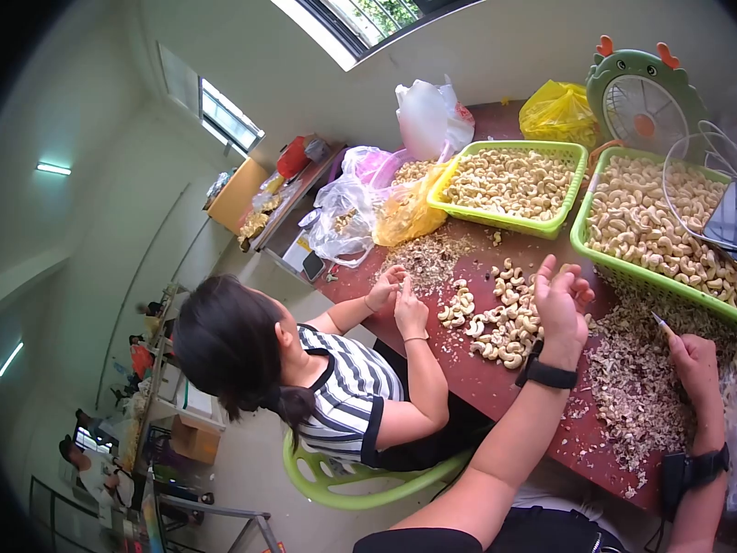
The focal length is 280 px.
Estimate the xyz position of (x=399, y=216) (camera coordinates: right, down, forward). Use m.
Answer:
(0.078, -0.155, 0.717)

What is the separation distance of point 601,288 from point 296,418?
51.8 cm

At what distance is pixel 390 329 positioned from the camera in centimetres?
60.9

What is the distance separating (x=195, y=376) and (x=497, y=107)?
1.129 metres

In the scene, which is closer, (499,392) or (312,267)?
(499,392)

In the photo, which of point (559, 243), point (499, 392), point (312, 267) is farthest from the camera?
point (312, 267)

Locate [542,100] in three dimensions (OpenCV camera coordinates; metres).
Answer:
(0.420, -0.454, 0.509)

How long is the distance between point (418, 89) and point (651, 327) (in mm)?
885

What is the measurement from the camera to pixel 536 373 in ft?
0.890

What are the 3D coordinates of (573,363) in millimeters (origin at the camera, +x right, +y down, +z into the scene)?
(230, 97, 249)

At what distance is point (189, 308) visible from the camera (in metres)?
0.335

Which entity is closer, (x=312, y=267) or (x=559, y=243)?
(x=559, y=243)

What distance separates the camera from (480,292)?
1.605ft

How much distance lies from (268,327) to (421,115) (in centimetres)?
77.6

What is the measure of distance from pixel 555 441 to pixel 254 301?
18.41 inches

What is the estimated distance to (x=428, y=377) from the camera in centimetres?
43.2

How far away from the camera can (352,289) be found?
77.0 cm

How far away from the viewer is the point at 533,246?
0.468m

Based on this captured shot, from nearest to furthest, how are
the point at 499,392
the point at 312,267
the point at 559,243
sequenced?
the point at 499,392, the point at 559,243, the point at 312,267

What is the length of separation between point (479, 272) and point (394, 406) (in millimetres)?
295

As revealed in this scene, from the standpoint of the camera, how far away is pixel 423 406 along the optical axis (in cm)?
41.9

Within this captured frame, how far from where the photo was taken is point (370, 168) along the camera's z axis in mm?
957
